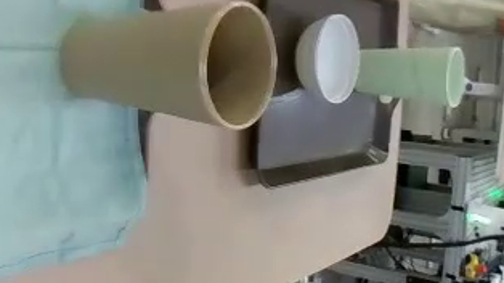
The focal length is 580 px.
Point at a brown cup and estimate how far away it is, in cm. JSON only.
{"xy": [172, 63], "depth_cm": 36.8}
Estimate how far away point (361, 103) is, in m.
0.943
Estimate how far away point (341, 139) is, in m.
0.891
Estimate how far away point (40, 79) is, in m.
0.425
